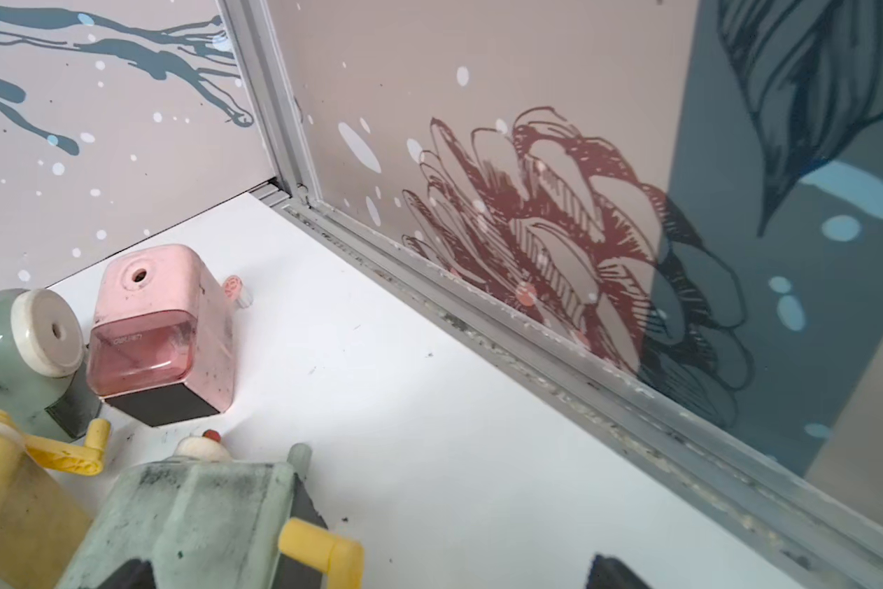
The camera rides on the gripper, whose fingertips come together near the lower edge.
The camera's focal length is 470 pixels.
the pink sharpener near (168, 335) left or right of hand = Left
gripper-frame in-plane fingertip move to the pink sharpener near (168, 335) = 10.7cm left / 3.0cm down
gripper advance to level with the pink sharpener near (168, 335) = 15.1cm
